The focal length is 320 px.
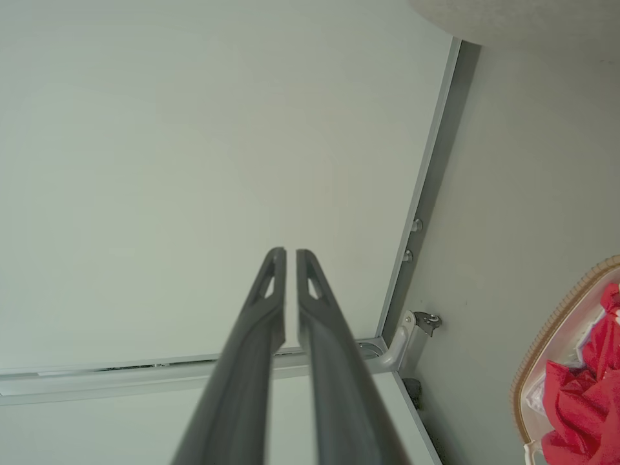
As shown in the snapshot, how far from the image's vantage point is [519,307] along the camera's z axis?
56.8cm

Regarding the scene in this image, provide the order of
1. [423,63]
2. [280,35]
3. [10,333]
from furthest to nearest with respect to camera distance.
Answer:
1. [10,333]
2. [423,63]
3. [280,35]

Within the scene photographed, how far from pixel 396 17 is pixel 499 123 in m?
0.262

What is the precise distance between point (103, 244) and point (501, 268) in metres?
0.780

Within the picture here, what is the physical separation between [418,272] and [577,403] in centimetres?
55.2

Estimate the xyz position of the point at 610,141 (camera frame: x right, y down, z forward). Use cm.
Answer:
(38.0, -11.5, 42.1)

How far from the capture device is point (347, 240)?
2.536 ft

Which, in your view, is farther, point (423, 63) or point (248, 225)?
point (248, 225)

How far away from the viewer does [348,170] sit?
682mm

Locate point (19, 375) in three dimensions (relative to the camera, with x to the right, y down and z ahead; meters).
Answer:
(-0.738, 0.366, 0.715)

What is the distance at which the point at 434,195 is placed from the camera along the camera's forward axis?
2.587ft

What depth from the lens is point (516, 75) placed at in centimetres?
55.2

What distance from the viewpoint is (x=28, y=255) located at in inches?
23.43

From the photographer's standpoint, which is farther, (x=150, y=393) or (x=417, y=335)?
(x=417, y=335)

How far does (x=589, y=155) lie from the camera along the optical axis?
1.470ft

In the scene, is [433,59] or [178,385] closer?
[433,59]

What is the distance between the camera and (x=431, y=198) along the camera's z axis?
804mm

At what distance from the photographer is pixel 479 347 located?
2.176 ft

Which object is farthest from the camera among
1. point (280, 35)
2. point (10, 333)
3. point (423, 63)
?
point (10, 333)

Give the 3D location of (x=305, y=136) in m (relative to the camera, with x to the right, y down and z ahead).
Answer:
(-0.010, -0.189, 0.624)

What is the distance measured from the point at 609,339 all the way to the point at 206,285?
26.99 inches

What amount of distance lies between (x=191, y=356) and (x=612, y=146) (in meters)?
0.940

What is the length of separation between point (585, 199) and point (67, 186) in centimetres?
84.0
